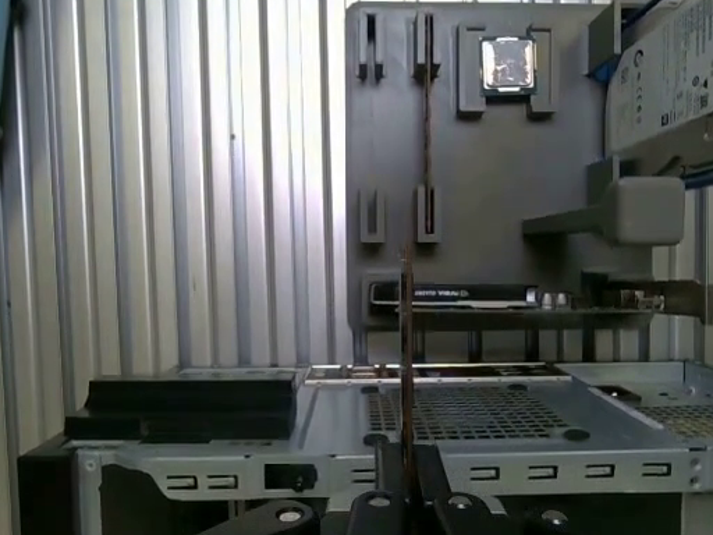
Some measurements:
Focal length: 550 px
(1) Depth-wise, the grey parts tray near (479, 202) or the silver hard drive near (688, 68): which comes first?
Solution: the silver hard drive
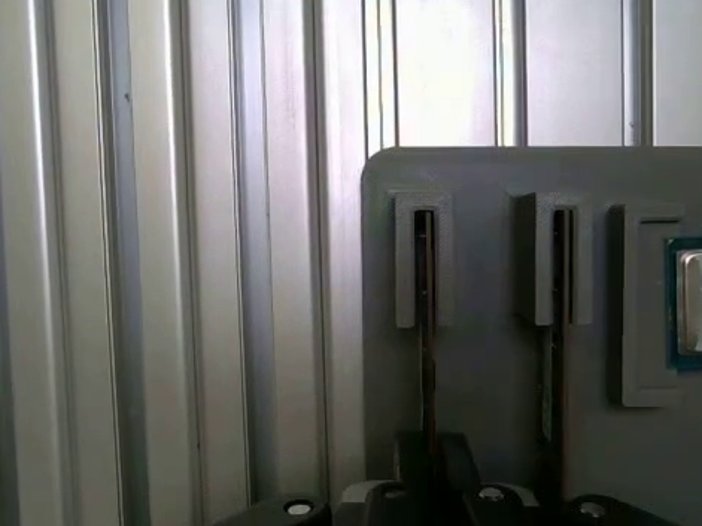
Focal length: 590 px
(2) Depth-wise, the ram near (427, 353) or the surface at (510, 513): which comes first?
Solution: the surface at (510, 513)
